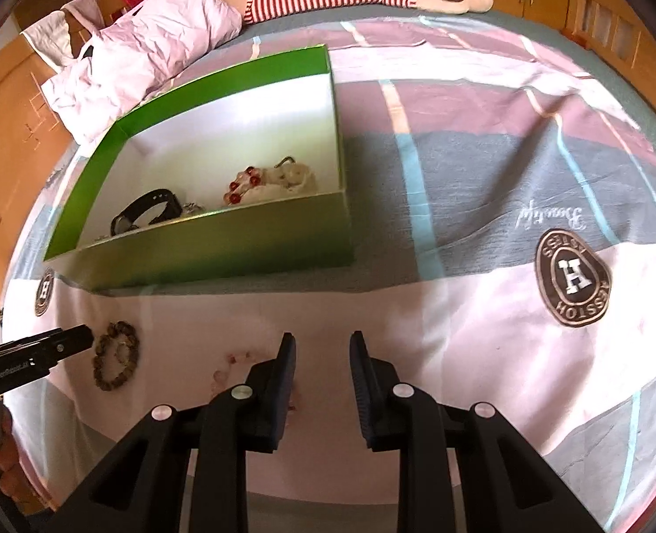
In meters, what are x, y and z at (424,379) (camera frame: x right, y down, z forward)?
(0.053, 0.062, 0.133)

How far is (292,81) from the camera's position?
231 millimetres

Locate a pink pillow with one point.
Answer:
[151, 42]

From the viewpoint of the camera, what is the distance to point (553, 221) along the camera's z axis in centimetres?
16.1

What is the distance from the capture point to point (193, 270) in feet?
0.551

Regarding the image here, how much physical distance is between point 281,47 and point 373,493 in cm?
62.1

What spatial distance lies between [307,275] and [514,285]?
13.7cm

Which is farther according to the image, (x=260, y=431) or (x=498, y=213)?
(x=498, y=213)

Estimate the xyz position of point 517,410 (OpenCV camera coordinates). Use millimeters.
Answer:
(113, 84, 114)

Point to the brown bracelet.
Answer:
(116,355)

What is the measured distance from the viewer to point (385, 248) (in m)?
0.173

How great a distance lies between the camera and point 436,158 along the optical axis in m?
0.203

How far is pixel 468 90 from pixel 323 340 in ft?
1.072

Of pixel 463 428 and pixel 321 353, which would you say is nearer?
pixel 463 428

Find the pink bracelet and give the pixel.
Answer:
(235, 368)

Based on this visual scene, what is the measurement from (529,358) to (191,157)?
35.2 cm

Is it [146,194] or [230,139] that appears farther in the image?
[230,139]

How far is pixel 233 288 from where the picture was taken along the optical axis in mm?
174

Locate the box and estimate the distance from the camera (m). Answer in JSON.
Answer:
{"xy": [221, 249], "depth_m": 0.146}

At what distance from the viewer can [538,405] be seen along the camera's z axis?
0.367ft

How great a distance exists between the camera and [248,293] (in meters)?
0.170
